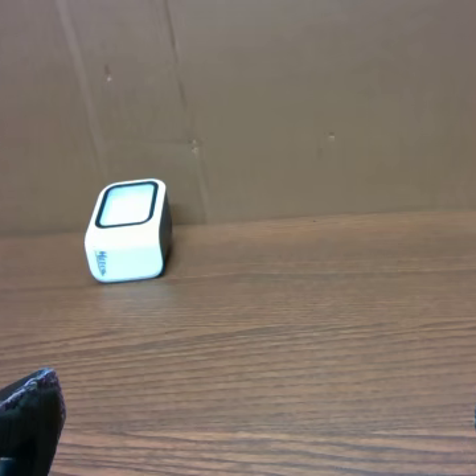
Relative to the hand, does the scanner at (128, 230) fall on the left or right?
left

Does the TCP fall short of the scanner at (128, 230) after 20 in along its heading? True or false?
false

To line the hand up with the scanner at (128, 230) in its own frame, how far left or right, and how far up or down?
left: 6.5 in / down: 5.2 in

